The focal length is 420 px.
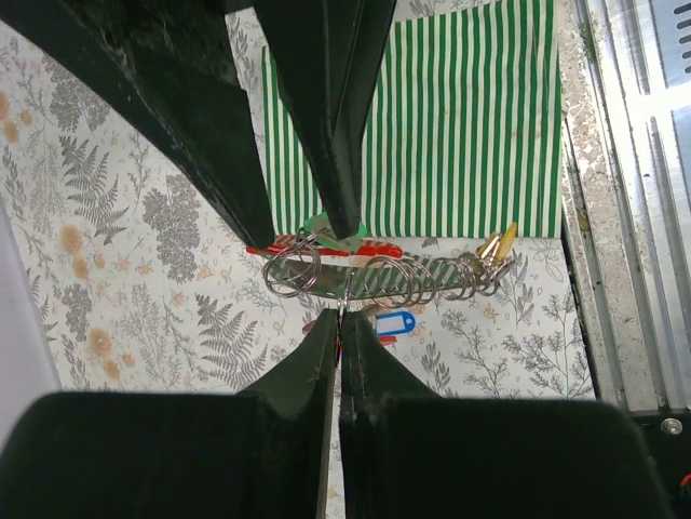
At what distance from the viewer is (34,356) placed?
631 millimetres

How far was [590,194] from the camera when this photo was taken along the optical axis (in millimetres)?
349

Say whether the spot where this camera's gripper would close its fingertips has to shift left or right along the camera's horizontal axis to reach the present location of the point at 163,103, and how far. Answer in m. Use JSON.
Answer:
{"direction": "left", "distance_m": 0.041}

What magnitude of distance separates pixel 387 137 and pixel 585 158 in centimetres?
17.1

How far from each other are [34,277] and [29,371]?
0.469ft

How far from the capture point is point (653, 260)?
0.341m

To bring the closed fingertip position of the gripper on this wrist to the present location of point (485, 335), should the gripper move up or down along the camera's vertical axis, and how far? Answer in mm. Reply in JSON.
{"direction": "down", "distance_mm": 48}

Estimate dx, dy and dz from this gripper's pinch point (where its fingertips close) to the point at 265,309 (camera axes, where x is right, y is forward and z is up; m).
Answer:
(-0.091, 0.330, -0.032)

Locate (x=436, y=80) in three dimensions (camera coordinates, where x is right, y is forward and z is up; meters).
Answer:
(0.079, 0.371, 0.164)

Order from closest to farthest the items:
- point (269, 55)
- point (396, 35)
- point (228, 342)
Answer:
point (396, 35)
point (269, 55)
point (228, 342)

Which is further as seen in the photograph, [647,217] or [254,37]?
[254,37]

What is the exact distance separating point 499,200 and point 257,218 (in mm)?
285

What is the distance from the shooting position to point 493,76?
1.163 feet

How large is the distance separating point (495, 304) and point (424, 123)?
0.178 meters

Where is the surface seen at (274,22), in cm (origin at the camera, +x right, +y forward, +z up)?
(-1.5, 8.5, 5.0)

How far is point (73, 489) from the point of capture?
0.029 meters

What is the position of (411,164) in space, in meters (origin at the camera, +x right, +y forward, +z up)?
(0.059, 0.390, 0.093)

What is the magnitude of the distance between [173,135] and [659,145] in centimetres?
37.0

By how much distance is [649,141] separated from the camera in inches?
12.97

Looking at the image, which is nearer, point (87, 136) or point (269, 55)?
point (269, 55)

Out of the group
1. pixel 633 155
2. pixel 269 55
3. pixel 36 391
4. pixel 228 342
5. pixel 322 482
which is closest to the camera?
pixel 322 482

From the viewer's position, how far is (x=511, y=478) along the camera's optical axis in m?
0.029

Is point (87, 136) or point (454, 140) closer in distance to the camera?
point (454, 140)

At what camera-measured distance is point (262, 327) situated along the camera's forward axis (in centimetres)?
48.4

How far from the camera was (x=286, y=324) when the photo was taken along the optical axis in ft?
1.549

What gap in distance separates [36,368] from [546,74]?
764mm

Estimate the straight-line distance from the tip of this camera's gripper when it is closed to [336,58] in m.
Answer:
0.084
